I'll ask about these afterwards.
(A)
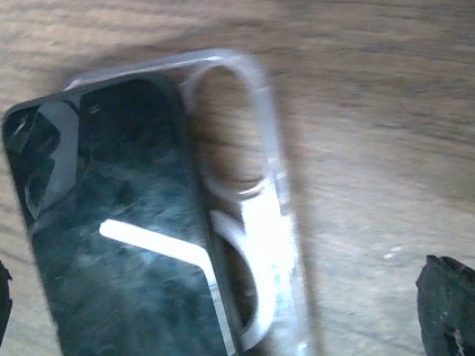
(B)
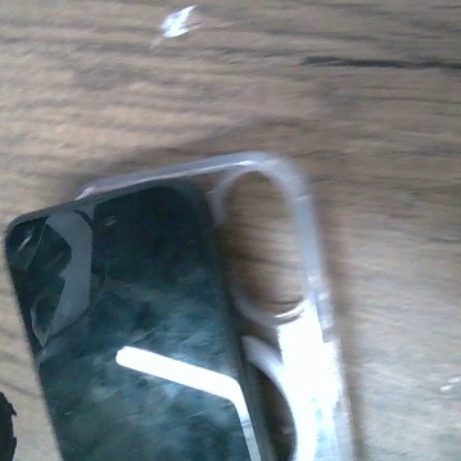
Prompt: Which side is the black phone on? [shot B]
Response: Left.

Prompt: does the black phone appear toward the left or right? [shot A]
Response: Left.

